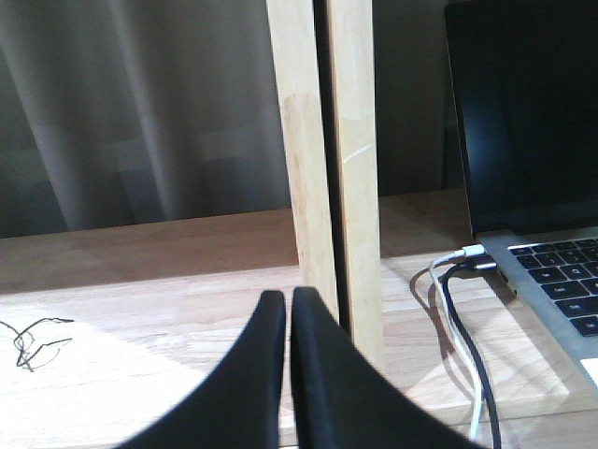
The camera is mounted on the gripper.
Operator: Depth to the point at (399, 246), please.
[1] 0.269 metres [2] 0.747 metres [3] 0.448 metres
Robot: [3]
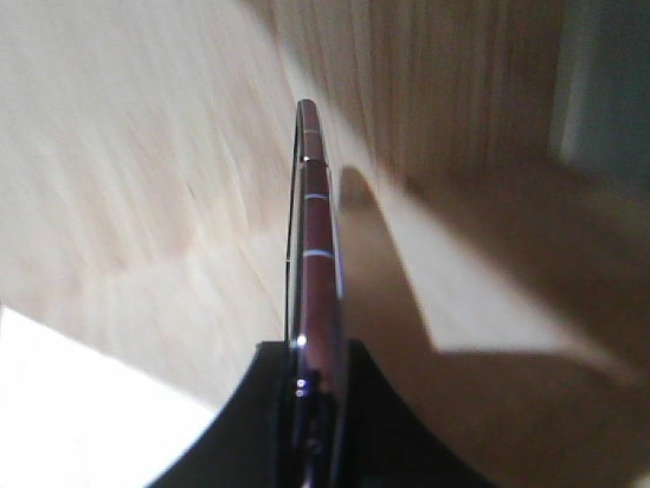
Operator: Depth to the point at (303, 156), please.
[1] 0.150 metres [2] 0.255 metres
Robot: [1]
